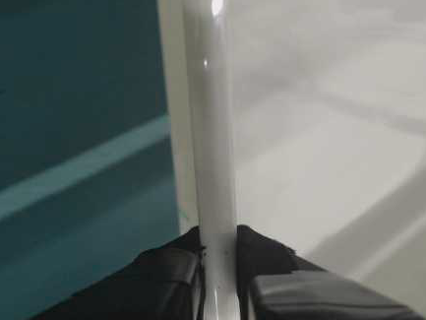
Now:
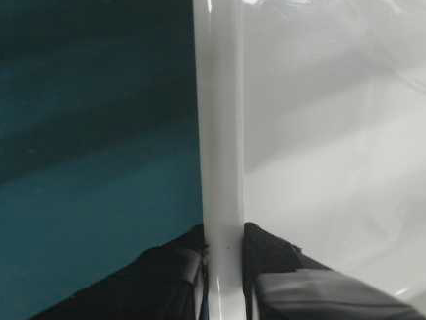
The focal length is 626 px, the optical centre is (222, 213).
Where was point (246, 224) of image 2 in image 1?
moved
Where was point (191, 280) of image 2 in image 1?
on the gripper
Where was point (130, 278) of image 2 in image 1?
on the gripper
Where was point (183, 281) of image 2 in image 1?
on the gripper
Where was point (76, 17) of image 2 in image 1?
out of view
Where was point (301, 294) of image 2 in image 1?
on the gripper
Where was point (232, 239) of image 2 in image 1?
moved
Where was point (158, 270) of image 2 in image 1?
on the gripper
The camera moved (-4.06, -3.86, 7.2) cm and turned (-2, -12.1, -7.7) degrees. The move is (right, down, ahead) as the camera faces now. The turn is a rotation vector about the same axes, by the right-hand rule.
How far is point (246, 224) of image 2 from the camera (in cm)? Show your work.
Match in image 1: it moved, so can't triangulate
Depth ≈ 16.6 cm
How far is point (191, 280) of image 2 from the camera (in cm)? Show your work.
Match in image 1: it moves with the camera, so can't triangulate
Depth ≈ 12.9 cm
